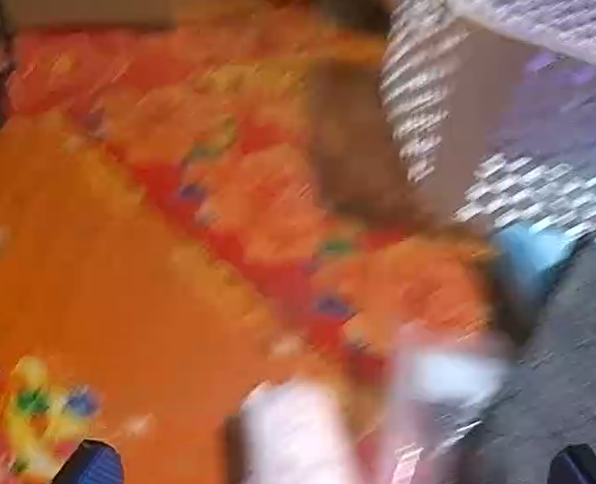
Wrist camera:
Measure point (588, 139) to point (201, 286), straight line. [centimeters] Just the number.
20.6
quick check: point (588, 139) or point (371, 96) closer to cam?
point (588, 139)
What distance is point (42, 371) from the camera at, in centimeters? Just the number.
20.0
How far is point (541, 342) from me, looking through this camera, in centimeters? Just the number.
20.4
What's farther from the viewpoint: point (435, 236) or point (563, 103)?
point (435, 236)
